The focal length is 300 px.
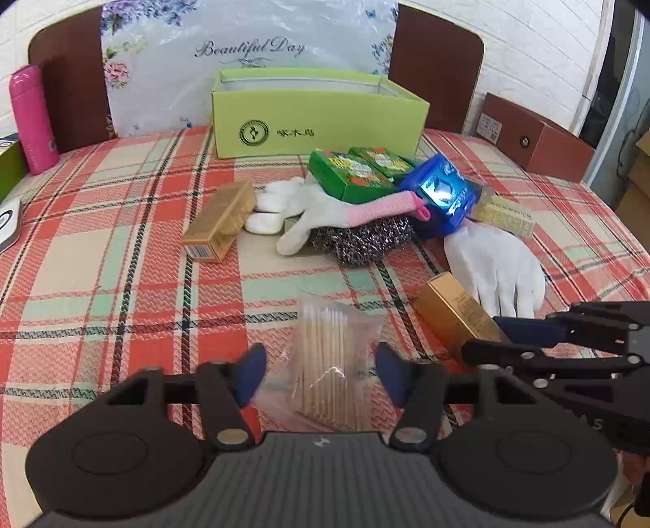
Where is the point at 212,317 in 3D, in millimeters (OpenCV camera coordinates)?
(-74, 29, 196)

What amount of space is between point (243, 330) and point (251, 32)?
1.442 ft

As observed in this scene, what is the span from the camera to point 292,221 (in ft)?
0.799

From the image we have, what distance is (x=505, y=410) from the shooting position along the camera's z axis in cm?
6.2

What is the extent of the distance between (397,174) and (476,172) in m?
0.228

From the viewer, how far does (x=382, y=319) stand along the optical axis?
0.211m

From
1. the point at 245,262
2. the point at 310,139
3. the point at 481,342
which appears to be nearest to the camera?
the point at 481,342

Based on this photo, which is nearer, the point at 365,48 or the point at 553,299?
the point at 553,299

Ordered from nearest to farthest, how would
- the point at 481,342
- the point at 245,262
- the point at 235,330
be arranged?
the point at 481,342 < the point at 235,330 < the point at 245,262

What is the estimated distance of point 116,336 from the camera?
0.564 ft

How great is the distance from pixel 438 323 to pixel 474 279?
46 millimetres

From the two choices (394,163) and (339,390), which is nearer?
(339,390)

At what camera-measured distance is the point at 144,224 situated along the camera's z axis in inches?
9.92

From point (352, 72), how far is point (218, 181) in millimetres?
315

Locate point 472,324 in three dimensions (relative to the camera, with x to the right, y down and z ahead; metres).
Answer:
(0.100, 0.032, 0.179)

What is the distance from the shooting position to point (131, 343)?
0.561 ft

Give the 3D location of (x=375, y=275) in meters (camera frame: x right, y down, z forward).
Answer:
(0.044, 0.001, 0.240)

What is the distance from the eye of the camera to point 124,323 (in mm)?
180

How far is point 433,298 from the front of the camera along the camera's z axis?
0.199 meters

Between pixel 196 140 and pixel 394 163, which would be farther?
pixel 196 140

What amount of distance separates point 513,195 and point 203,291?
459mm

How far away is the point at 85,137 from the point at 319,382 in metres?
0.554

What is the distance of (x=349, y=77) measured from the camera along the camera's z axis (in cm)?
43.1
